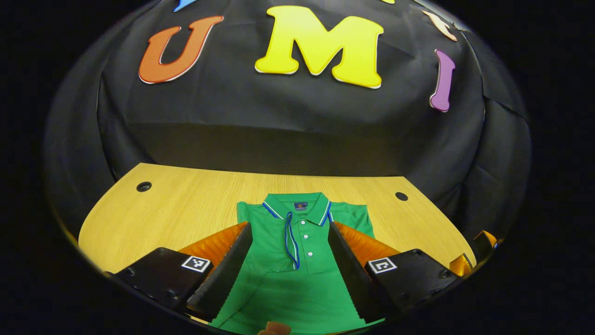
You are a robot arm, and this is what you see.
What's the depth to the wooden table @ (186, 204)?
Options: 58.3 cm | 15.9 cm | 30.4 cm | 8.3 cm
30.4 cm
Does pixel (360, 176) sit beyond the 110 cm mark from the camera?
Options: Yes | No
No
Which is more close to camera, pixel (199, 114) or pixel (377, 171)?
Options: pixel (199, 114) | pixel (377, 171)
pixel (199, 114)
Give me the depth of pixel (355, 259).
Options: 14.7 cm | 7.5 cm | 28.9 cm
7.5 cm
How much distance separates the camera from pixel (413, 104)?
Options: 32.1 cm | 50.0 cm
32.1 cm
Can you estimate how far the wooden table @ (186, 204) is from pixel (360, 176)?
Options: 121.4 cm | 27.3 cm | 256.3 cm | 57.5 cm
57.5 cm
